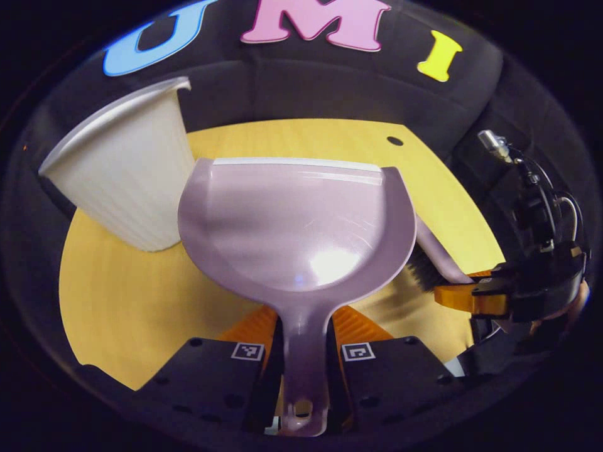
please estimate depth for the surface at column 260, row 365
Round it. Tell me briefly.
It's 6 centimetres away.
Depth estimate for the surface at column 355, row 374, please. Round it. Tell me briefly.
Roughly 5 centimetres.
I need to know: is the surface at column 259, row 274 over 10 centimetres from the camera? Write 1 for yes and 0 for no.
1
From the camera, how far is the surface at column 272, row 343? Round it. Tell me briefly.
The camera is 8 centimetres from the surface at column 272, row 343.
